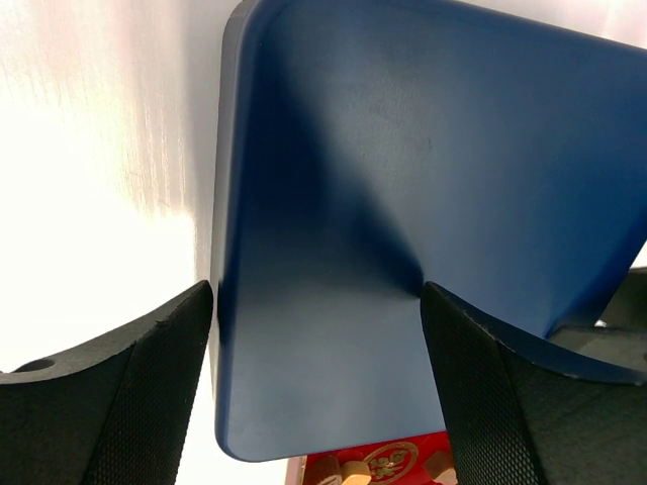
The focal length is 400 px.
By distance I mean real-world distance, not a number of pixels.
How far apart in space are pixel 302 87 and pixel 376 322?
3.42 inches

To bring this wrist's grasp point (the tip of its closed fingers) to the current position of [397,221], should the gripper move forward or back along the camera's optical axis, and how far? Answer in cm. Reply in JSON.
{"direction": "back", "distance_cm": 1.8}

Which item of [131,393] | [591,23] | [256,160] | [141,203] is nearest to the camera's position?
[131,393]

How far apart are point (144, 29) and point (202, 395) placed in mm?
186

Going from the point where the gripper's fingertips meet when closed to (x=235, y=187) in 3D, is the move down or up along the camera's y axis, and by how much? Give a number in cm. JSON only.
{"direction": "up", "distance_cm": 3.4}

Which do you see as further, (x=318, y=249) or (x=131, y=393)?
(x=318, y=249)

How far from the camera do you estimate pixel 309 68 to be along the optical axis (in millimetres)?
102

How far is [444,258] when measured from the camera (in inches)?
5.65

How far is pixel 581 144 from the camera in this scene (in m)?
0.14

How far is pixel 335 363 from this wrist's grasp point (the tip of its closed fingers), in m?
0.03

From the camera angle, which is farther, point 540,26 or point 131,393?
point 540,26

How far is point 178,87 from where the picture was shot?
0.15 metres

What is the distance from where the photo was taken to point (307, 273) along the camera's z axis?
0.13m

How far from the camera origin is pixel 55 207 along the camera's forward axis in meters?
0.16

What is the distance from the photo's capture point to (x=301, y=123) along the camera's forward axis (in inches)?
4.23

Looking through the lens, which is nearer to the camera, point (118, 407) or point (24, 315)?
point (118, 407)

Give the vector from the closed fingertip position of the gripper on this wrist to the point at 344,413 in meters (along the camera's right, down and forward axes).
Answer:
(0.012, 0.052, 0.016)

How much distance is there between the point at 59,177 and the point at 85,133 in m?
0.02

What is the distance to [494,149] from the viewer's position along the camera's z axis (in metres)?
0.13

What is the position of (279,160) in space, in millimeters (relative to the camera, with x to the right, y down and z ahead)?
(-13, -24, 110)

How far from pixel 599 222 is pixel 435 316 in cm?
8.5

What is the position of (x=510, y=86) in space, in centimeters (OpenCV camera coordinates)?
(5.7, -4.9, 12.1)

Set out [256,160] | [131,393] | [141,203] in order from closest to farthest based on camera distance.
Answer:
[131,393], [256,160], [141,203]

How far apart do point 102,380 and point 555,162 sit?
0.490 ft

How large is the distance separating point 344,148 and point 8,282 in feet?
0.51

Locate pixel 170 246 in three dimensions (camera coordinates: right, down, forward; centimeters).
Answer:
(-7.0, 0.1, 18.0)

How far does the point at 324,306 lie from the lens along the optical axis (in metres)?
0.14
